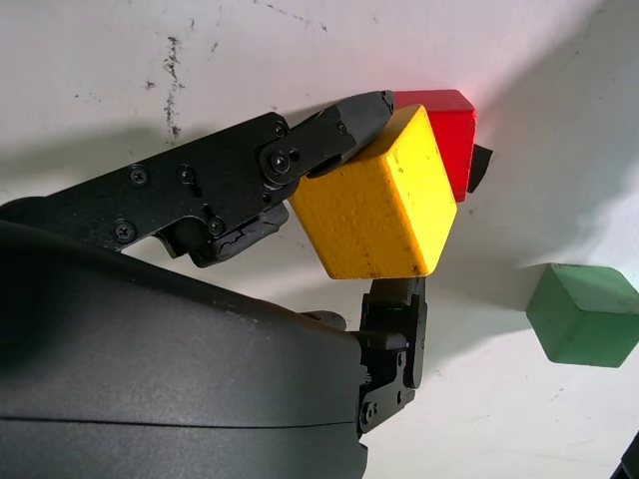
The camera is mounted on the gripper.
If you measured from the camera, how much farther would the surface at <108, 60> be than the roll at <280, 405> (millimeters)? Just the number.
Not in this picture.

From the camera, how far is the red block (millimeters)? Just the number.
183

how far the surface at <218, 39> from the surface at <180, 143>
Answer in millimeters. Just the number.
68

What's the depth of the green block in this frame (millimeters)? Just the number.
233

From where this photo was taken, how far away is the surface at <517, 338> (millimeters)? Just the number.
304

